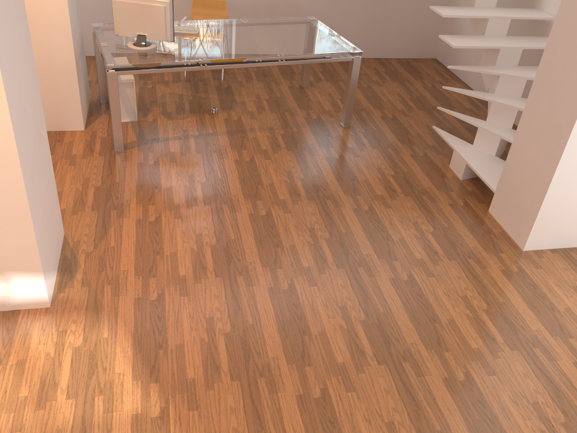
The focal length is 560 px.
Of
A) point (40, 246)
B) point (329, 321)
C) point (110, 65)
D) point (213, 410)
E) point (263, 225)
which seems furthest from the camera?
point (110, 65)

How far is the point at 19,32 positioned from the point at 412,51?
18.2 feet

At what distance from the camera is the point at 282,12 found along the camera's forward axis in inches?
260

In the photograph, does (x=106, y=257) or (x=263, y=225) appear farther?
(x=263, y=225)

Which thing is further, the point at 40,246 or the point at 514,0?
the point at 514,0

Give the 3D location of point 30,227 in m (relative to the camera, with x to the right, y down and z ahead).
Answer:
(-1.32, 0.06, 2.85)

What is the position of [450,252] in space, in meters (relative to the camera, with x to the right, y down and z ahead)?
(1.13, 0.25, 3.93)

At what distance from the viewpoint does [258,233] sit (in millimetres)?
3916

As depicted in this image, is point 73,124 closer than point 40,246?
No

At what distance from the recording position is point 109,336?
120 inches

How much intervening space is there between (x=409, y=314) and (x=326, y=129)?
2.46 meters

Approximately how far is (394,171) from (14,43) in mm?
3135

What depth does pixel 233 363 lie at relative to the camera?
2.97 meters

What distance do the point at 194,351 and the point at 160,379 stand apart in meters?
0.24

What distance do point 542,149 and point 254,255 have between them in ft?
6.71

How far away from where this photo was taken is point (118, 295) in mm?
3308

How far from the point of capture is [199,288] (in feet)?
11.2

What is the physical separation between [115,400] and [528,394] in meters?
2.11

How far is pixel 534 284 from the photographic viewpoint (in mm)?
3721

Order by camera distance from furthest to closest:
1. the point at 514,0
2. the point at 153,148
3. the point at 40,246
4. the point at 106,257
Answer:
the point at 514,0
the point at 153,148
the point at 106,257
the point at 40,246

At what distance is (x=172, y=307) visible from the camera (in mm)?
3262

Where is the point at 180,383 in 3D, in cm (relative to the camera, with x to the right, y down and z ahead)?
(-55, 84, 284)

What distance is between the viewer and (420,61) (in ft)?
23.7
